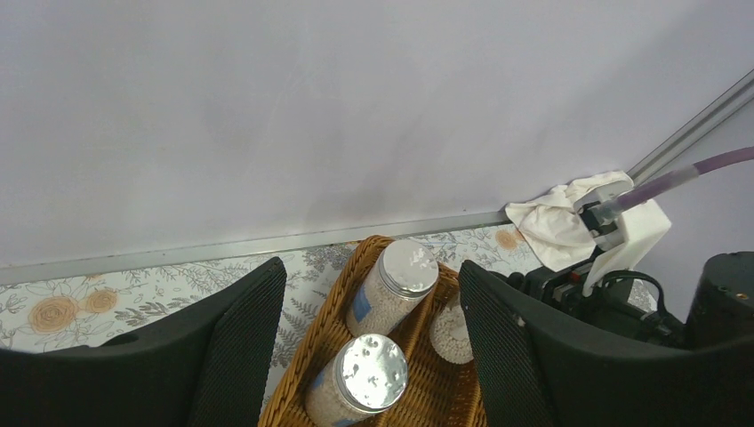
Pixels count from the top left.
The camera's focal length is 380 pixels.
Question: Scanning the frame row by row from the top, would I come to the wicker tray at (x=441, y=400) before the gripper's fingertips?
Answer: No

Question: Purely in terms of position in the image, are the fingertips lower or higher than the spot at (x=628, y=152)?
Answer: Lower

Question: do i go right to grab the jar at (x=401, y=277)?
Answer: Yes

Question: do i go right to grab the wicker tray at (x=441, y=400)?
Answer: Yes

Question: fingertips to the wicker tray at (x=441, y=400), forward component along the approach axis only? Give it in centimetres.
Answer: Approx. 4.3cm

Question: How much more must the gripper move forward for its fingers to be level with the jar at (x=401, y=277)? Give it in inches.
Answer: Approx. 4.0in

